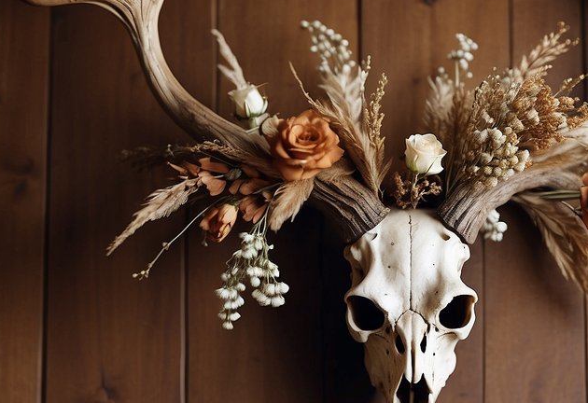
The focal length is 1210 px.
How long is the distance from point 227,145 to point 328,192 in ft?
0.52

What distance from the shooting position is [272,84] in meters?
1.90

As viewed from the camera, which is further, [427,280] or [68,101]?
[68,101]

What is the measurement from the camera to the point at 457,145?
170 centimetres

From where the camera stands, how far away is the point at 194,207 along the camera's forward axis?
1842 mm

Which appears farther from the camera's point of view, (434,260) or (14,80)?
(14,80)

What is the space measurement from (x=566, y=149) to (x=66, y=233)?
0.77m

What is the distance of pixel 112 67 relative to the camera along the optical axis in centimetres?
193

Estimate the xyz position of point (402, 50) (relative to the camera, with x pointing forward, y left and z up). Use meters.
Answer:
(1.90, -0.17, 0.24)

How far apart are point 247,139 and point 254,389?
383 mm

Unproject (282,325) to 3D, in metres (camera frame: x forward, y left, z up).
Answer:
(1.82, 0.02, -0.19)

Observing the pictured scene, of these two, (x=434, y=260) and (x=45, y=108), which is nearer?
(x=434, y=260)

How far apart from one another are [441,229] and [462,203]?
1.9 inches

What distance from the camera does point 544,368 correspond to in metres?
1.80

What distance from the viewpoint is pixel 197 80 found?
190 cm

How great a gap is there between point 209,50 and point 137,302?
413 mm

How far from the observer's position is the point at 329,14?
1.92m

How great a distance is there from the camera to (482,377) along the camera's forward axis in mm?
1796

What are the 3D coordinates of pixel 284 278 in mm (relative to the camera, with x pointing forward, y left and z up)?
(1820, 15, -116)

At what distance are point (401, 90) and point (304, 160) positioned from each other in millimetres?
339

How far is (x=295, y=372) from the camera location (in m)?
1.80
